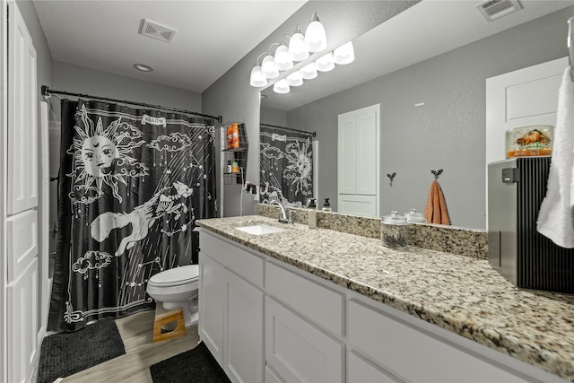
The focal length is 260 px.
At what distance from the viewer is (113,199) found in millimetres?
2336

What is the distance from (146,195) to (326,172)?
1.78m

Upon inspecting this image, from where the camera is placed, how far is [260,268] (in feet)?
3.93

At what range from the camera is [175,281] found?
2.09 metres

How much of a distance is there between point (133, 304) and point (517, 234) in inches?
110

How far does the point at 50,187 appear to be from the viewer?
7.27ft

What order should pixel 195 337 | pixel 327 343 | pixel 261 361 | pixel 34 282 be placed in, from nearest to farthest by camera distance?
pixel 327 343
pixel 261 361
pixel 34 282
pixel 195 337

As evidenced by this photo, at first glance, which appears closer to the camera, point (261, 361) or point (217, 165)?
point (261, 361)

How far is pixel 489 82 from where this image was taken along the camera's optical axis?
3.22ft

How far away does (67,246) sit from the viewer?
7.09 ft

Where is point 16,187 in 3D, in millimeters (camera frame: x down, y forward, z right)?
(-22, 1291, -1321)

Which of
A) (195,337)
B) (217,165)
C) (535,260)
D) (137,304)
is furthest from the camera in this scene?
(217,165)

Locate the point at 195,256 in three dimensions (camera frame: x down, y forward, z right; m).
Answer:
(0.68, 2.75, -0.95)

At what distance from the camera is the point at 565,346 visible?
45cm

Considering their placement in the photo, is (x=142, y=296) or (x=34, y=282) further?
(x=142, y=296)

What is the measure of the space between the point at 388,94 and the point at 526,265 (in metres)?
0.93

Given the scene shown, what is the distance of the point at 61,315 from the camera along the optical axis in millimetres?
2113

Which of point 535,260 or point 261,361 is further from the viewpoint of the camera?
point 261,361

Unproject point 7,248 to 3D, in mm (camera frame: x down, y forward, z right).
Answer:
(255, 1172, -1239)

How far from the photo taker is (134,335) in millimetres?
2086

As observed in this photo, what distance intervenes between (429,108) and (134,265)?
261 cm

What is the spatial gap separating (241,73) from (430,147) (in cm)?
197

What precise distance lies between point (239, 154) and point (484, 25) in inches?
77.7
